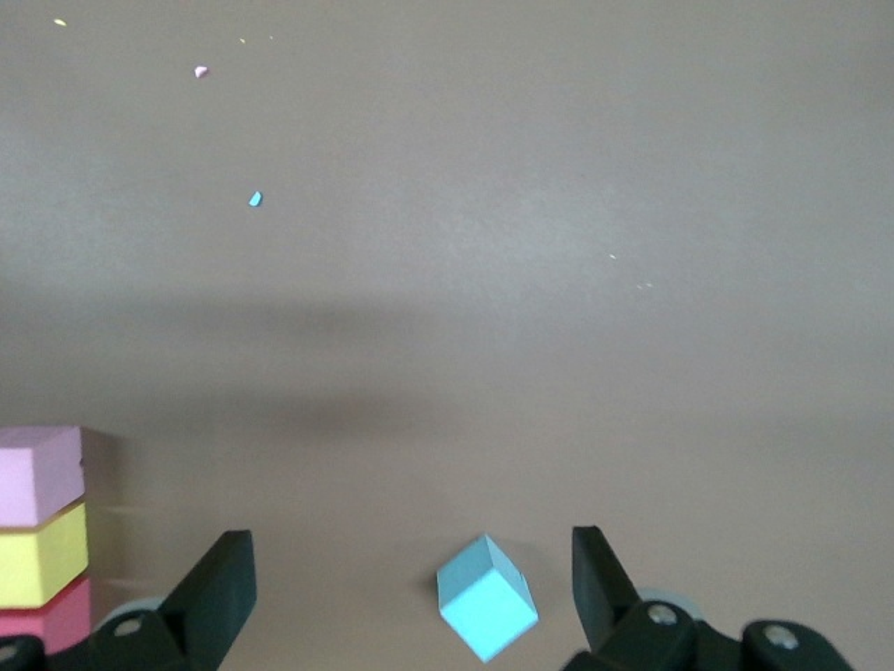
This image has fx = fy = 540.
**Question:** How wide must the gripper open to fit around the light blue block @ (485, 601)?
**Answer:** approximately 7.2 centimetres

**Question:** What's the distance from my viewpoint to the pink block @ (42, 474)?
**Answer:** approximately 41.9 centimetres

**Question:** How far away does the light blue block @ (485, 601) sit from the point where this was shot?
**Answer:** approximately 43.3 centimetres

